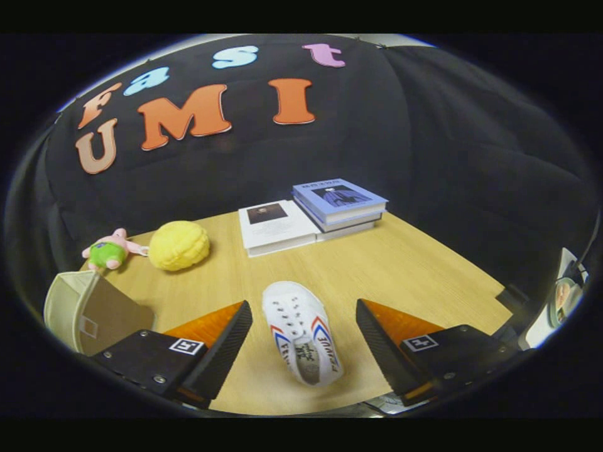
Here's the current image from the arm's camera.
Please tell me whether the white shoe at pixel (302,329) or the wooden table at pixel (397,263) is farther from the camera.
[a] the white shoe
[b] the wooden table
b
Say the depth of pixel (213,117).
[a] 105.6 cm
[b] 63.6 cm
b
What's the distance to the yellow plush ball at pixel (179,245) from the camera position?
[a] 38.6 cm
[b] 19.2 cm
a
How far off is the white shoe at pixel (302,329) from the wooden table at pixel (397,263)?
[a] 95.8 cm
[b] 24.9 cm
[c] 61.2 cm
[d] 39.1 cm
b
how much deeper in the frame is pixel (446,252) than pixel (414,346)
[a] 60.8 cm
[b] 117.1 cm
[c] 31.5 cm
c
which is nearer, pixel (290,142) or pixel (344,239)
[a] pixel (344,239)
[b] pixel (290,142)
a
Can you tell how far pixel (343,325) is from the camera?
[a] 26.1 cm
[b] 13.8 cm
a
